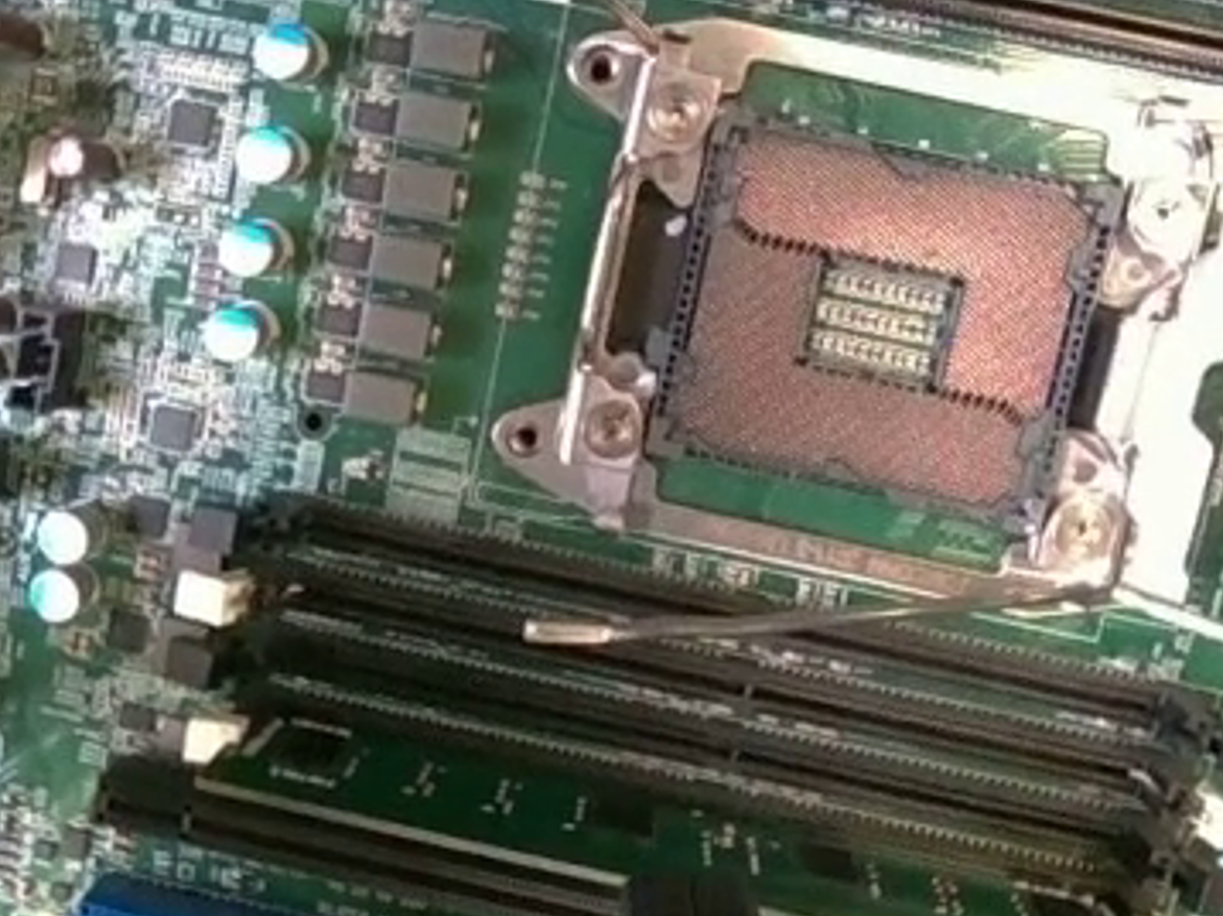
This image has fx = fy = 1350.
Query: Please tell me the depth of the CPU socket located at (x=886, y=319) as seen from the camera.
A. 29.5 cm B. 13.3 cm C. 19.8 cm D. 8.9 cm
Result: C
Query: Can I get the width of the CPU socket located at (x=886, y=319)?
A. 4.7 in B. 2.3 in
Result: B
